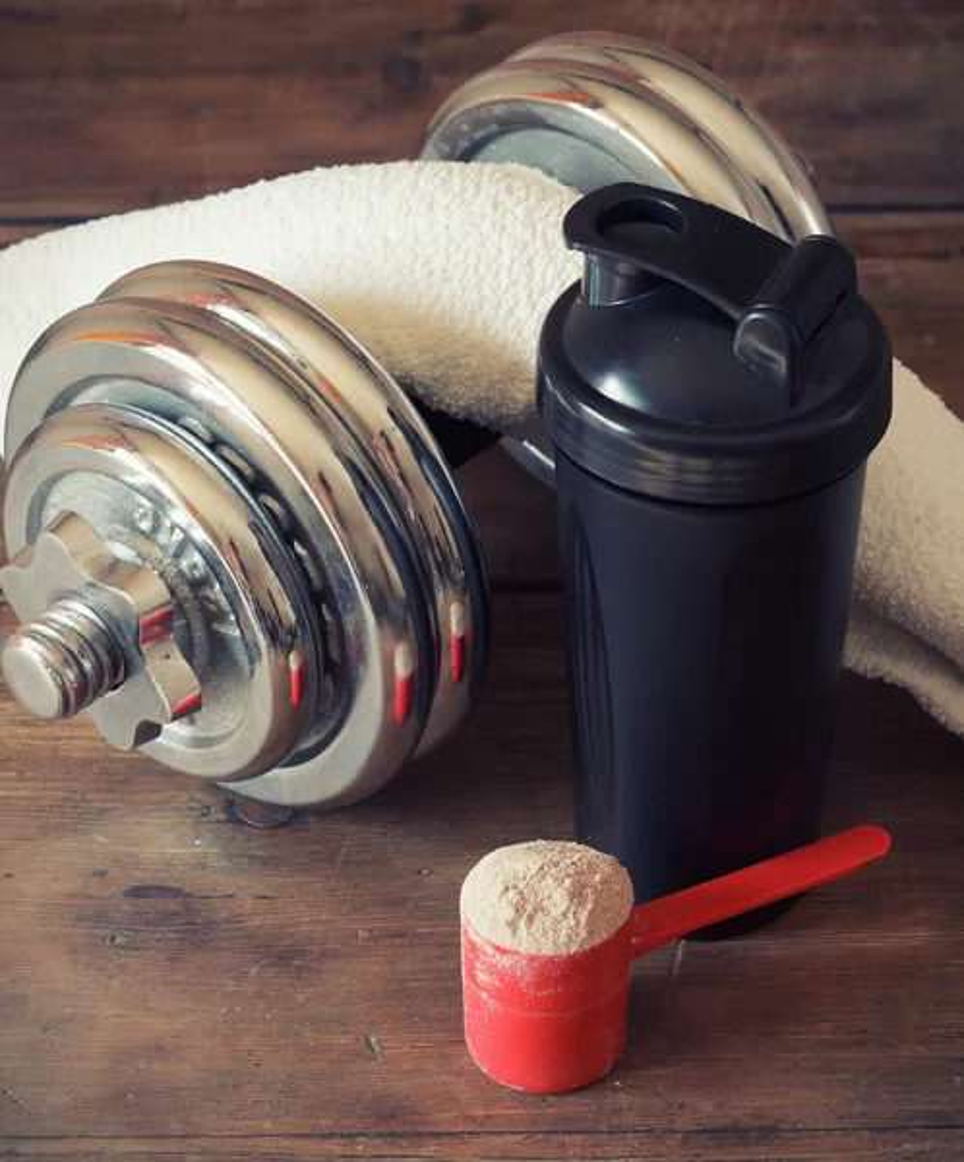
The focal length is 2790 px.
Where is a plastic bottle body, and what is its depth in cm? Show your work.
Position in the image: (701, 672)
Edges: (686, 886), (713, 506)
Span in pixels = √((713 − 686)² + (886 − 506)²) = 381 px
Physical span ≈ 10.8 cm
Distance = focal length × physical span ÷ span in pixels = 2790 × 10.8 ÷ 381 = 79.1 cm
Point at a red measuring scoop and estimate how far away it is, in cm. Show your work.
Position in the image: (591, 982)
Edges: (471, 1052), (877, 827)
Span in pixels = √((877 − 471)² + (1052 − 827)²) = 464 px
Physical span ≈ 13.0 cm
Distance = focal length × physical span ÷ span in pixels = 2790 × 13.0 ÷ 464 = 78.2 cm
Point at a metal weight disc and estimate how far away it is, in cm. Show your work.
Position in the image: (374, 440)
Edges: (223, 266), (479, 680)
Span in pixels = √((479 − 223)² + (680 − 266)²) = 487 px
Physical span ≈ 14.1 cm
Distance = focal length × physical span ÷ span in pixels = 2790 × 14.1 ÷ 487 = 80.8 cm
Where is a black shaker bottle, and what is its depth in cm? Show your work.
Position in the image: (707, 521)
Edges: (695, 882), (707, 208)
Span in pixels = √((707 − 695)² + (882 − 208)²) = 674 px
Physical span ≈ 18.4 cm
Distance = focal length × physical span ÷ span in pixels = 2790 × 18.4 ÷ 674 = 76.2 cm
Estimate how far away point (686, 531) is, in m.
0.751
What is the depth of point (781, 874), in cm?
81.7
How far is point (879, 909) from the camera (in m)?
0.846
